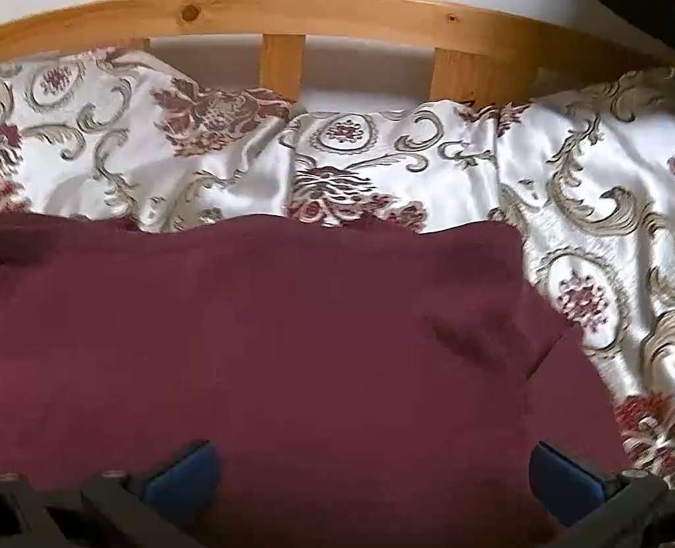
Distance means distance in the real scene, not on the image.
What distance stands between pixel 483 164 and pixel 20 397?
35.7 cm

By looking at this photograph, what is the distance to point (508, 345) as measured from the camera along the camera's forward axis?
0.236m

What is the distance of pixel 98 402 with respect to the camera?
205 millimetres

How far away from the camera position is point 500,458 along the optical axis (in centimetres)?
19.1

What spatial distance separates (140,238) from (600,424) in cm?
30.5

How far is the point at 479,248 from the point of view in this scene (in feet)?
0.878

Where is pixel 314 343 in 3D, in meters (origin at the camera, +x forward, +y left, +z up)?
(0.250, 0.012, -0.035)

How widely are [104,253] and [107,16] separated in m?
0.359

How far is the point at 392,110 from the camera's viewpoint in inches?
21.44

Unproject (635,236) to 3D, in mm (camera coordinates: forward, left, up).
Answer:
(303, -211, 32)

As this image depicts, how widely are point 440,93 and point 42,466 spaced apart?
1.669 feet

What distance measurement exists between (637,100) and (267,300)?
386 millimetres

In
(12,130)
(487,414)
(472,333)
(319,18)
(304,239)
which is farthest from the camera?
(319,18)

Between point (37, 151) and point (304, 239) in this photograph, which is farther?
point (37, 151)

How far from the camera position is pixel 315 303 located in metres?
0.268

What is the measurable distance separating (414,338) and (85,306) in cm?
19.3

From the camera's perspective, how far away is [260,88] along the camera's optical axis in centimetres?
50.8

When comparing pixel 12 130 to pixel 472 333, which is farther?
pixel 12 130

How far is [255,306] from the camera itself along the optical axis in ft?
0.876

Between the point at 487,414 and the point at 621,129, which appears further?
the point at 621,129

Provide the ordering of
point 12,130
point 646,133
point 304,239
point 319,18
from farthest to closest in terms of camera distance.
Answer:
point 319,18 → point 12,130 → point 646,133 → point 304,239

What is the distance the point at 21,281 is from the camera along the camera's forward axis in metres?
0.277

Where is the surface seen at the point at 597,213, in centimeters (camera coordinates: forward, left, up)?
(32.8, -19.3, 5.0)
